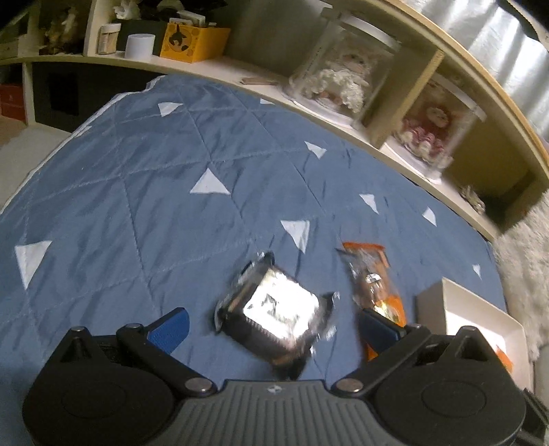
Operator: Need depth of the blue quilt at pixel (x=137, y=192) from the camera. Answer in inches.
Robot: Approximately 8.2 inches.
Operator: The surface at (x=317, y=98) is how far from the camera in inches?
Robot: Approximately 17.0 inches.
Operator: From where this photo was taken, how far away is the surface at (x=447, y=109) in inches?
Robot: Approximately 16.3 inches.
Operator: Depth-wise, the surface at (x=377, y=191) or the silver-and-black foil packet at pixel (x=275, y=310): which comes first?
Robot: The silver-and-black foil packet at pixel (x=275, y=310).
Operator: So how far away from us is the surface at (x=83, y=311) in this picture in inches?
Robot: Approximately 5.6 inches.
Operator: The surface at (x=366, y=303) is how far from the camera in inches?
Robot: Approximately 9.5 inches.
